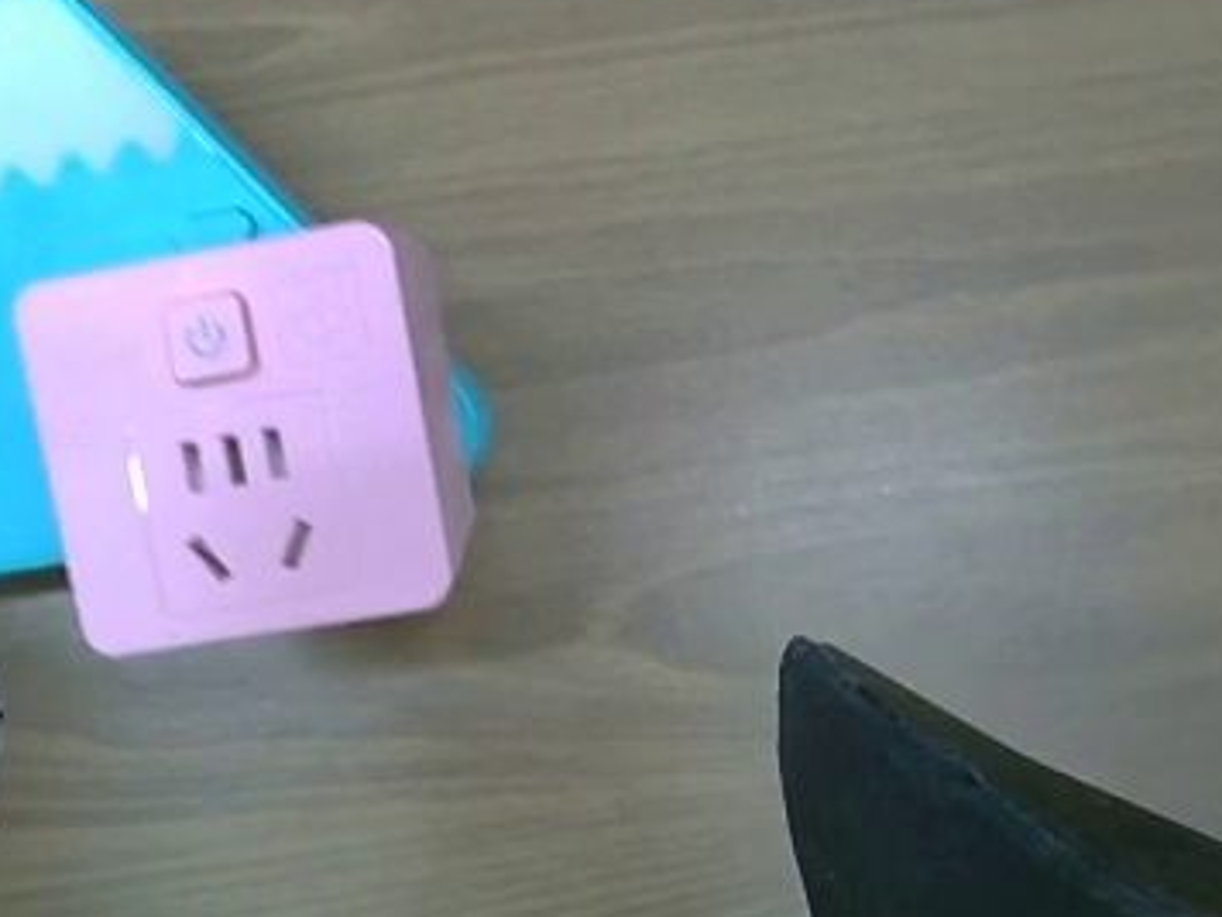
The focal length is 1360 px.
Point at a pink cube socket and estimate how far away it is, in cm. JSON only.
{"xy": [241, 403], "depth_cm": 20.3}
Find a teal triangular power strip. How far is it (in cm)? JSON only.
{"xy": [60, 156], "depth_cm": 26.2}
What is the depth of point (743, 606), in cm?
28.1
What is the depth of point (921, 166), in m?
0.29
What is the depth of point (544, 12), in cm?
30.0
